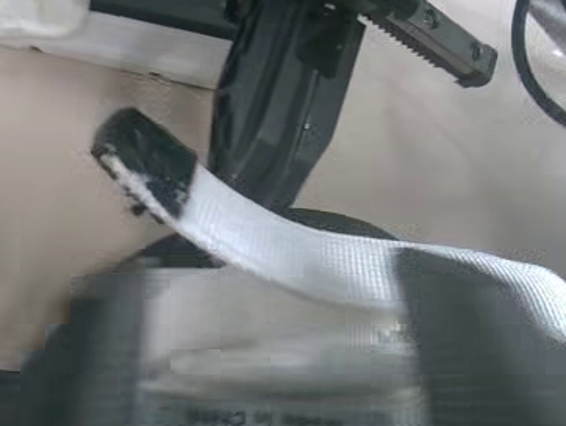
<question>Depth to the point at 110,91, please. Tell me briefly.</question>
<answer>The point at 110,91 sits about 26.4 centimeters away.</answer>
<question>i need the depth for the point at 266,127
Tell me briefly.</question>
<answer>Estimated at 16.4 centimeters.</answer>
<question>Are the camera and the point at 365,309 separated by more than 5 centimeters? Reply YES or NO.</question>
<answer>YES.</answer>
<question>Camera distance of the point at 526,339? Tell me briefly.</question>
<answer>I'd say 7.4 centimeters.</answer>
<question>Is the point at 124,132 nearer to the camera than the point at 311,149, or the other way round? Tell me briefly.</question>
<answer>It looks like the point at 124,132 is nearer.</answer>
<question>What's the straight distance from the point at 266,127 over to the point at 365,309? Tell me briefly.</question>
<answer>7.8 centimeters</answer>
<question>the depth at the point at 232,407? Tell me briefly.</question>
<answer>I'd say 9.9 centimeters.</answer>
